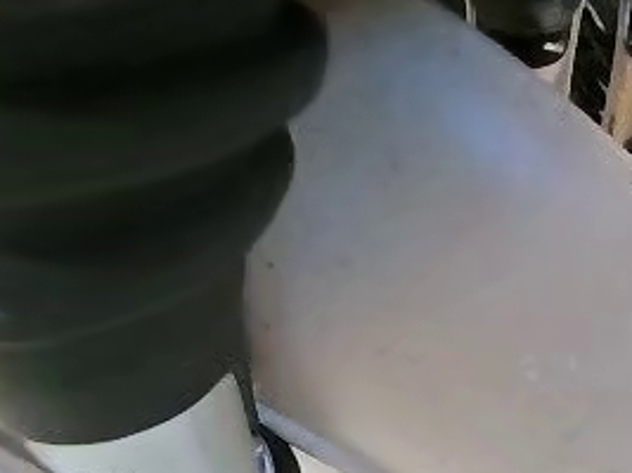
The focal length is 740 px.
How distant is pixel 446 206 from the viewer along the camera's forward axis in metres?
0.081

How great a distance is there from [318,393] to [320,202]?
2.4cm

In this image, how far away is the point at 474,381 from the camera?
87mm

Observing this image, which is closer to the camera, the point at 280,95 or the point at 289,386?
the point at 280,95

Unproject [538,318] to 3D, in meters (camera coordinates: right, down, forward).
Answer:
(0.026, 0.009, 0.084)

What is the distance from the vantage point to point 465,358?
3.36 inches

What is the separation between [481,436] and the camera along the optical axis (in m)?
0.090

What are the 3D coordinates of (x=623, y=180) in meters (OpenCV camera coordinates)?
(0.036, -0.007, 0.087)

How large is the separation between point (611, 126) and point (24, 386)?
10.4cm

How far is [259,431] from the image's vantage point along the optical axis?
0.307ft

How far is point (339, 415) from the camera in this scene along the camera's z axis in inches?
3.59

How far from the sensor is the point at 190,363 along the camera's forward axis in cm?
7.1

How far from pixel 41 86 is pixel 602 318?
64mm

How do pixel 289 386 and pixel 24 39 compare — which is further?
pixel 289 386

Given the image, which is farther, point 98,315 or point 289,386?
point 289,386

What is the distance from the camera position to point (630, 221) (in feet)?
0.284

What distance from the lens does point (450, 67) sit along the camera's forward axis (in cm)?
8.2

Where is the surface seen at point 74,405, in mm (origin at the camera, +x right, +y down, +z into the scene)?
(-21, 15, 68)
